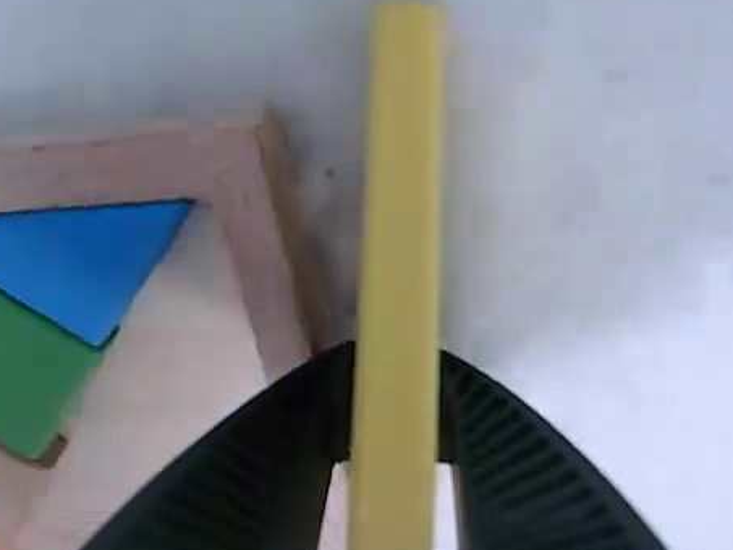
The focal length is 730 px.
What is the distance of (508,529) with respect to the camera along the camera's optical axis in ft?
0.28

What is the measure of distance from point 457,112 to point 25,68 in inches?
2.40

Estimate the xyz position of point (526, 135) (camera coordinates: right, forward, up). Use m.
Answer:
(0.023, 0.102, 0.020)

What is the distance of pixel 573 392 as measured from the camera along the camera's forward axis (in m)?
0.12

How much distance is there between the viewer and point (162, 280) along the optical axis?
0.12 meters

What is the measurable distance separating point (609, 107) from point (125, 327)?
0.291 feet

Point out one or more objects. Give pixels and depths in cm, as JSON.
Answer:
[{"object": "wooden tray", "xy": [89, 165], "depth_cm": 10.8}]

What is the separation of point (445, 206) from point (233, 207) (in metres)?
0.03

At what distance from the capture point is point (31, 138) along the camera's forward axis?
0.11 m

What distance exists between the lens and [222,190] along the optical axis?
0.351ft

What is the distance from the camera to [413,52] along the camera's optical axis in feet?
0.31

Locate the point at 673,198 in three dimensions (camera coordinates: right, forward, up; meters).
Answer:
(0.044, 0.103, 0.011)

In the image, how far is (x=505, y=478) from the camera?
94mm

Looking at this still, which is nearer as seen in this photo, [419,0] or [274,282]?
[419,0]

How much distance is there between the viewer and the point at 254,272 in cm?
11.4

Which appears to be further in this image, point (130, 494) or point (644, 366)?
point (130, 494)

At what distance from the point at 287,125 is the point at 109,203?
29 millimetres

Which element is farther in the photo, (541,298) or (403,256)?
(541,298)
